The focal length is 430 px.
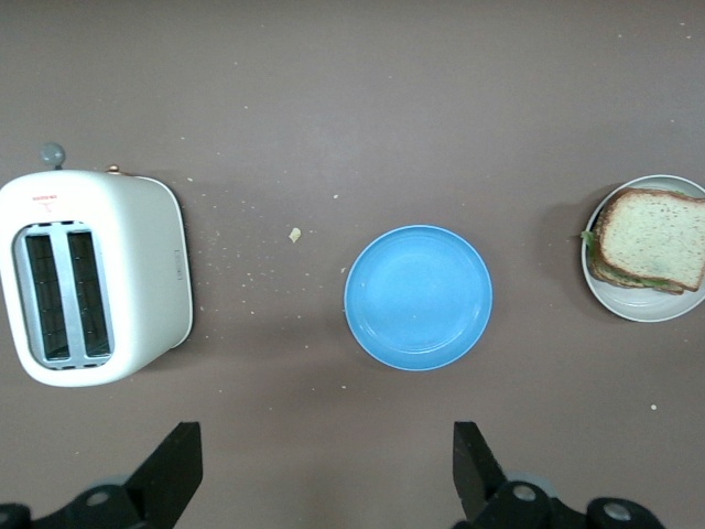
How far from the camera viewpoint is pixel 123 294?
1.401 feet

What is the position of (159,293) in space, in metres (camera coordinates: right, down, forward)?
(-0.224, 0.028, 0.484)

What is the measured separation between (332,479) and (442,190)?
1.472ft

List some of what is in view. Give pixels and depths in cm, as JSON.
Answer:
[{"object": "sandwich", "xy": [651, 238], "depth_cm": 53.5}, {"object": "beige plate", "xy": [639, 311], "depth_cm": 59.1}]

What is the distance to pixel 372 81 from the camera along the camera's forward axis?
56.0 cm

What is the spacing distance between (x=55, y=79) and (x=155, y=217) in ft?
0.829

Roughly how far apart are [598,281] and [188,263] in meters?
0.566

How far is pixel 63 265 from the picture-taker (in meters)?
0.425

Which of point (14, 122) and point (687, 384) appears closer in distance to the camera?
point (14, 122)

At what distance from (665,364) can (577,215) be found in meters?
0.258

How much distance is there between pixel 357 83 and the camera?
56.0 centimetres

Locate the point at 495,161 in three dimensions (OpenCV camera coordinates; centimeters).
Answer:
(18.8, -14.6, 57.6)

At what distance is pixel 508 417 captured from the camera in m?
0.621

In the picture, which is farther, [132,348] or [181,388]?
[181,388]

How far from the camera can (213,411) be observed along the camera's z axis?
2.007ft

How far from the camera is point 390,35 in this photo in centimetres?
55.4

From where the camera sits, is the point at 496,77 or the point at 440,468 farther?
the point at 440,468

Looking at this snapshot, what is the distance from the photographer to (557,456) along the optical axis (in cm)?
63.0
